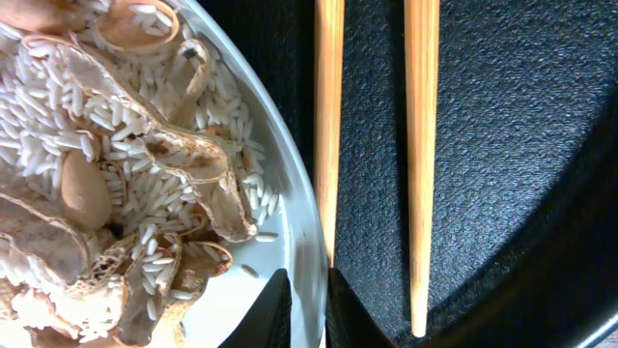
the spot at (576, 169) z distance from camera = 3.3 inches
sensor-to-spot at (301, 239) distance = 3.8 inches
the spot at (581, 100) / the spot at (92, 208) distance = 5.0 inches
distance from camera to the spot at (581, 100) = 3.1 inches
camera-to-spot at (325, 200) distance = 3.6 inches
